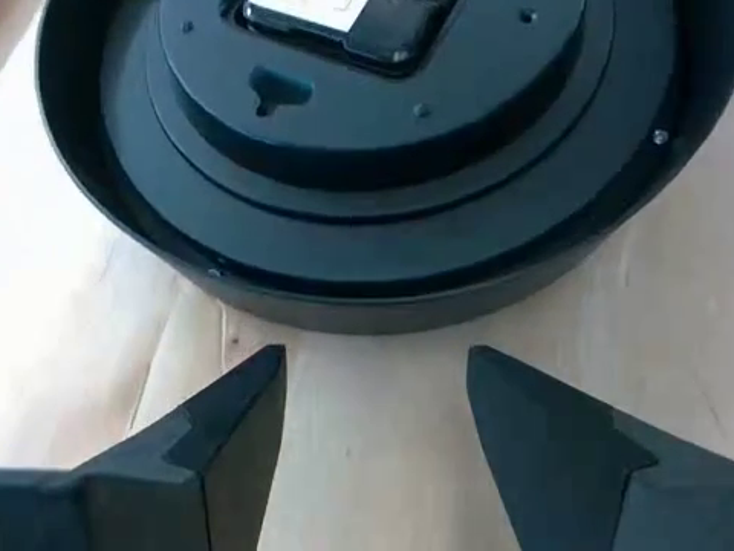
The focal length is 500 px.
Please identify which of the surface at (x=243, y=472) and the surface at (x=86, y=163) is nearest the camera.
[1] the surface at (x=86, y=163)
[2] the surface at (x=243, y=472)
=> 2
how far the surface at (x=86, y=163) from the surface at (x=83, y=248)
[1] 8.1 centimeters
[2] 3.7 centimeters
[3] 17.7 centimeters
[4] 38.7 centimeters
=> 2
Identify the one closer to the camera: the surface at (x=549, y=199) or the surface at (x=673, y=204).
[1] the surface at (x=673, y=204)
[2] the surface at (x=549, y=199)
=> 2
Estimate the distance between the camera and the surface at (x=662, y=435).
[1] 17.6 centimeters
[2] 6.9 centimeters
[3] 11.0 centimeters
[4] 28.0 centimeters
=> 2
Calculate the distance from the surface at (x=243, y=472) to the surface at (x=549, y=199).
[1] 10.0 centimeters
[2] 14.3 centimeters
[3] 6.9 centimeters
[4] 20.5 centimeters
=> 1
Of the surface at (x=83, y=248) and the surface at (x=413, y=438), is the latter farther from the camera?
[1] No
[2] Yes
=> 1
